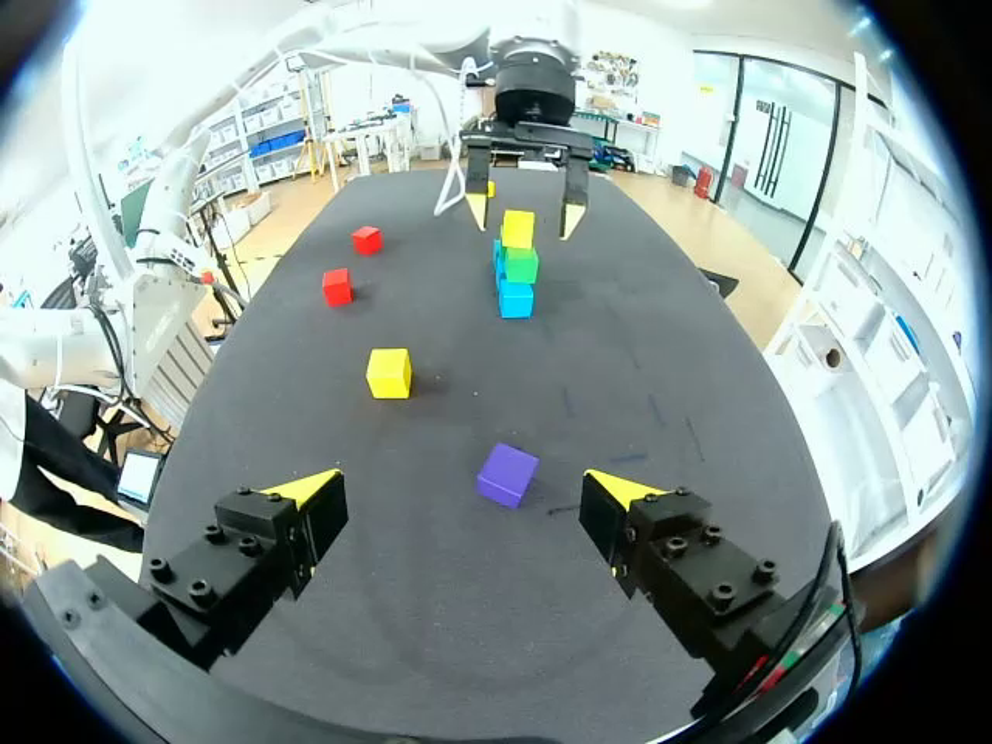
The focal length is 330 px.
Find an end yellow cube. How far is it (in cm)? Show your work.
Location: (391, 372)
Edge pixels: (389, 349), (389, 397)
Size in the image = 397 - 349 = 48 px
Actual size: about 3.9 cm
Distance = focal length * actual size / size in the image = 330 * 3.9 / 48 = 26.8 cm
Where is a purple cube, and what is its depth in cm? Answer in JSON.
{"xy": [507, 471], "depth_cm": 19.3}
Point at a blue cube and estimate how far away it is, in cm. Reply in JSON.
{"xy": [515, 295], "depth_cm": 31.9}
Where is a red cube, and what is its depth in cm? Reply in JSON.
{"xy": [366, 239], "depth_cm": 41.6}
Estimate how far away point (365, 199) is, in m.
0.599
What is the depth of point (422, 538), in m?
0.191
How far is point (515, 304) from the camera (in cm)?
32.5
